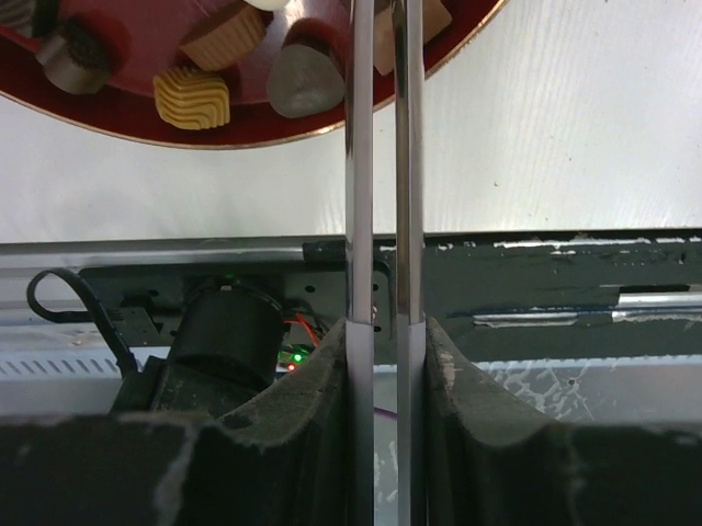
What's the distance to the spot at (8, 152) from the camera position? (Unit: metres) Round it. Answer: 0.26
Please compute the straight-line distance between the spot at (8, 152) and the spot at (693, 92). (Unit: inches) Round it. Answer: 14
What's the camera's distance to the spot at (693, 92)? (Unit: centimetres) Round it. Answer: 21
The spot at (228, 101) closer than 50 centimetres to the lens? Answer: Yes.
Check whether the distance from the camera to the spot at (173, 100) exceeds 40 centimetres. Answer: No.
